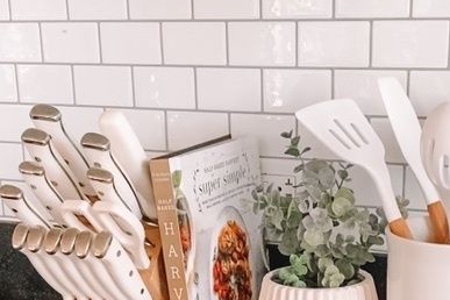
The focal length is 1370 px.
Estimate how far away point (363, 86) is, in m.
1.456
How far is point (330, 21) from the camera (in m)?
1.451
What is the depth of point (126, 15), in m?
1.549
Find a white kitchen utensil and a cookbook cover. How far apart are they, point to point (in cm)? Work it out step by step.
White kitchen utensil: pixel (412, 148), depth ≈ 135.4 cm
Cookbook cover: pixel (211, 259), depth ≈ 140.4 cm
Difference across the image ≈ 22.8 cm
Depth difference = 140.4 − 135.4 = 5.0 cm
Straight-line distance = √(difference across the image² + depth difference²) = √(22.8² + 5.0²) = 23.3 cm
